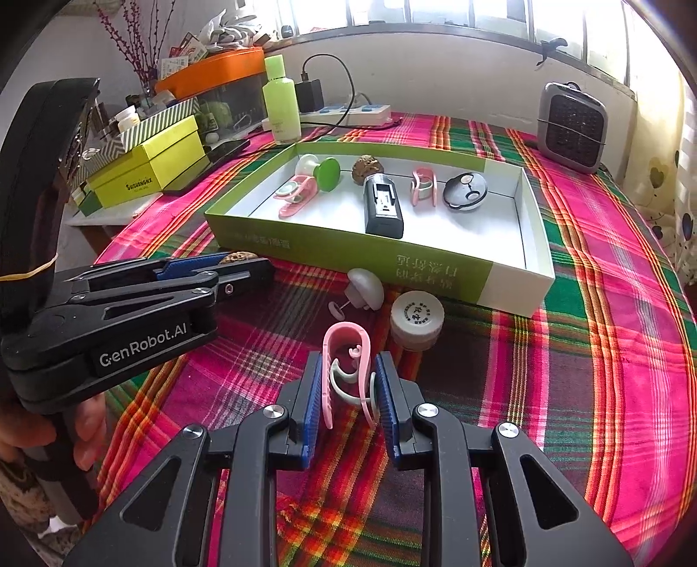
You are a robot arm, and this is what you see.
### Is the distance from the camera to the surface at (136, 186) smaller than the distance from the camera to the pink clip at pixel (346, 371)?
Nope.

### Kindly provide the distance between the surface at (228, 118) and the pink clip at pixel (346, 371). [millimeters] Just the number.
640

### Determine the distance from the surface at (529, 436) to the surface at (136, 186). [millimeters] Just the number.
610

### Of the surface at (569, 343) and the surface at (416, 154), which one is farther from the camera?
surface at (416, 154)

